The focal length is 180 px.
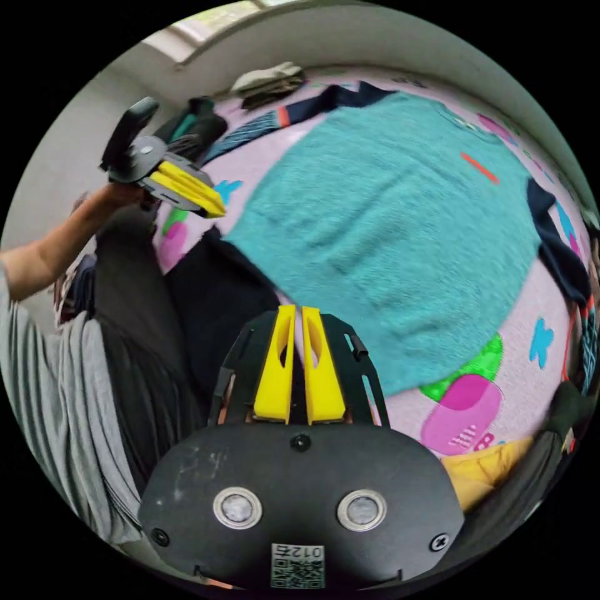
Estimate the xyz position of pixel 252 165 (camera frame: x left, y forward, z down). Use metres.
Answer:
(0.129, 0.364, -0.366)

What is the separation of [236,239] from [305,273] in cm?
17.2

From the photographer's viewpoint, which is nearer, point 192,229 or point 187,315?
point 187,315

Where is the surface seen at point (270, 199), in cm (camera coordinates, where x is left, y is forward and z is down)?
(6.2, 31.0, -21.1)

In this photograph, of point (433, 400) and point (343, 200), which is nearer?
point (433, 400)

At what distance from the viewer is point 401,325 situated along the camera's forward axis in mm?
204

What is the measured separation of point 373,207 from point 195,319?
1.212 ft

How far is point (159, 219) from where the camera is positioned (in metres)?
0.481

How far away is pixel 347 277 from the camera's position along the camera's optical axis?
232 mm

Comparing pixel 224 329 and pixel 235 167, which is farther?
pixel 235 167

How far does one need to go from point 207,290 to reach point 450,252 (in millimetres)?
411

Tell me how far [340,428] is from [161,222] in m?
0.750

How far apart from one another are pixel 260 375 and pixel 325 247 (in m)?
0.212

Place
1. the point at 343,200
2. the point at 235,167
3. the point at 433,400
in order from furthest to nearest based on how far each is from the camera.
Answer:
the point at 235,167
the point at 343,200
the point at 433,400

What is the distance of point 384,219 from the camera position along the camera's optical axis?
0.216 metres

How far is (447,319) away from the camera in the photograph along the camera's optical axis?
183mm

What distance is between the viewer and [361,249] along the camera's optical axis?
227 millimetres

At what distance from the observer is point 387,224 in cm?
21.5

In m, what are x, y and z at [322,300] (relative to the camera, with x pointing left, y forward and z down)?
(-0.030, 0.242, -0.006)

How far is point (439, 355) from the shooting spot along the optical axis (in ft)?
0.602

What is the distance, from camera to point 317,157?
29.0 cm

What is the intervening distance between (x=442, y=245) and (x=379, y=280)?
11.0 centimetres

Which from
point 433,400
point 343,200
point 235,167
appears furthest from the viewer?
point 235,167
